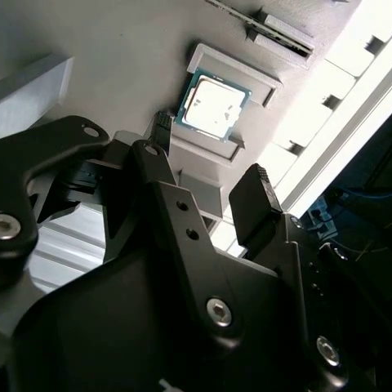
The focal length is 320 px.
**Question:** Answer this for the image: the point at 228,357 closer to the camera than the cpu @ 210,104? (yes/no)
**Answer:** yes

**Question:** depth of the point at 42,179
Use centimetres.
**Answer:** 8.8 centimetres

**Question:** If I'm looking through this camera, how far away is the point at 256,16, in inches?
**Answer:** 7.4 inches

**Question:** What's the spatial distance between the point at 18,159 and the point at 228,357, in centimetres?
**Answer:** 7.0 centimetres

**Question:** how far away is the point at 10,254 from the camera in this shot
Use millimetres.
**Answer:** 61 millimetres

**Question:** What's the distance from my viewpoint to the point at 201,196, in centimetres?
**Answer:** 23.0 centimetres

